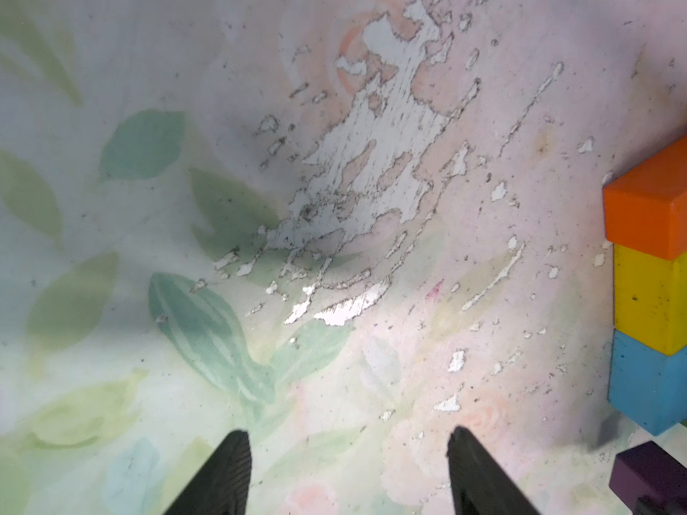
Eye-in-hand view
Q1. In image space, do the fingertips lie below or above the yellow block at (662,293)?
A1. The fingertips appear below the yellow block at (662,293) in the picture.

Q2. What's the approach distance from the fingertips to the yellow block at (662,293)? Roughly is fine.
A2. The yellow block at (662,293): 3 inches.

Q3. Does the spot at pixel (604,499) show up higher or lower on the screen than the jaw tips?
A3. In the 2D image, the spot at pixel (604,499) appears lower than the jaw tips.

